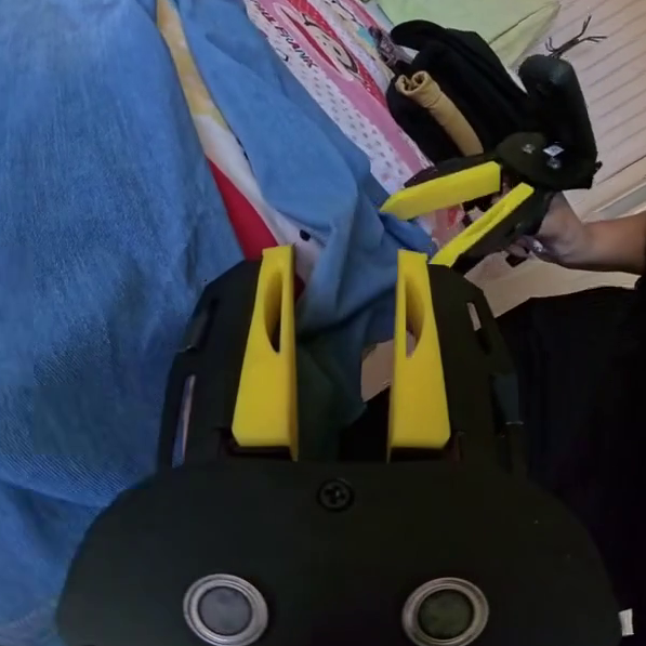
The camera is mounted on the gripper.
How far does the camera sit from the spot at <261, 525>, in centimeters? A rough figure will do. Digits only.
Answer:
5
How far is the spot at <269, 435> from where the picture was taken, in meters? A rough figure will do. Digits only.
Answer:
0.07
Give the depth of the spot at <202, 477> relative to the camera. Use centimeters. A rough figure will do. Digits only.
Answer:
6
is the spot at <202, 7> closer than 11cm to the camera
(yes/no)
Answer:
no
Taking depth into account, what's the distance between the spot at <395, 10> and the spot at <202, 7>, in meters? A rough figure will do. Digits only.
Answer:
2.43
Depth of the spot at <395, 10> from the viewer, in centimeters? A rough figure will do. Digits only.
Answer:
144
